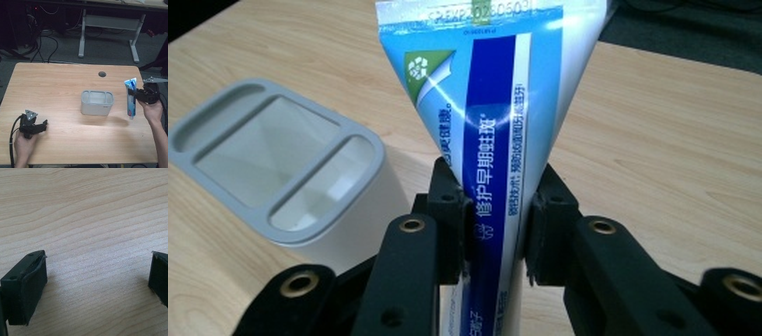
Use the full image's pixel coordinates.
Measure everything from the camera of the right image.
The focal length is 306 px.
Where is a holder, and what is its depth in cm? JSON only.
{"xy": [279, 168], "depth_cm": 20.6}
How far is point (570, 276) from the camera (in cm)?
7.7
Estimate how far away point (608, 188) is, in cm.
26.7
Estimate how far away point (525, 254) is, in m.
0.089
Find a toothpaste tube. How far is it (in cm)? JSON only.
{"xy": [497, 140], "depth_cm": 7.7}
